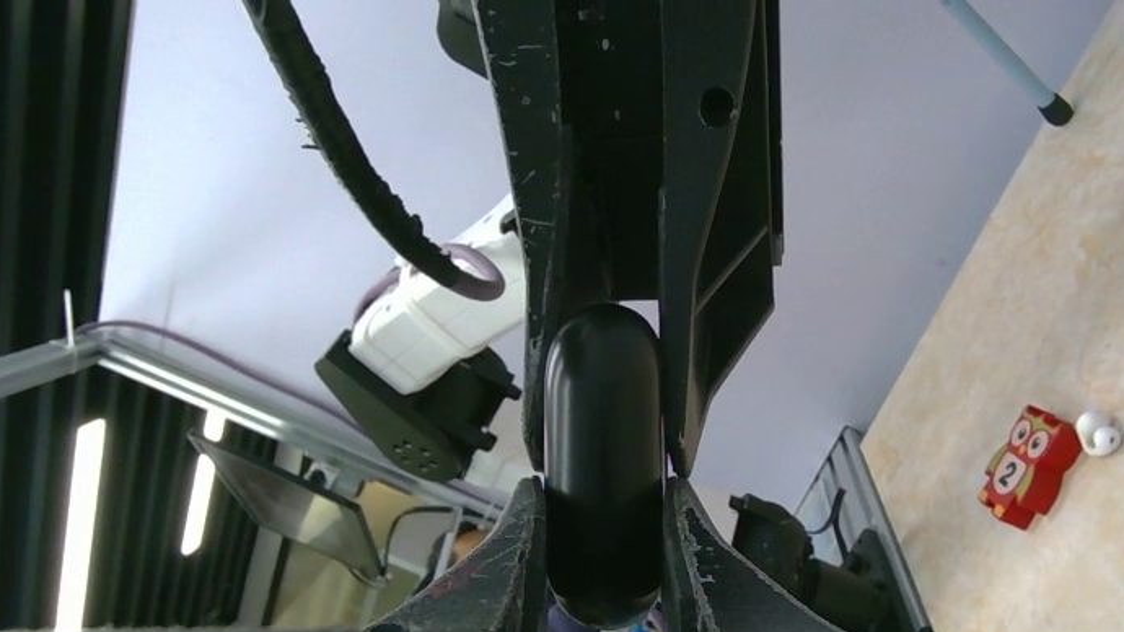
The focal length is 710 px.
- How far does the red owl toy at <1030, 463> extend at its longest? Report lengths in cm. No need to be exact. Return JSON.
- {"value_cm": 7}
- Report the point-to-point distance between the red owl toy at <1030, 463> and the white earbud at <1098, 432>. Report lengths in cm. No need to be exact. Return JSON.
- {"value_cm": 5}
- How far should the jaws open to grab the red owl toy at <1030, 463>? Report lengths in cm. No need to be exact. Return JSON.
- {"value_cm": 5}
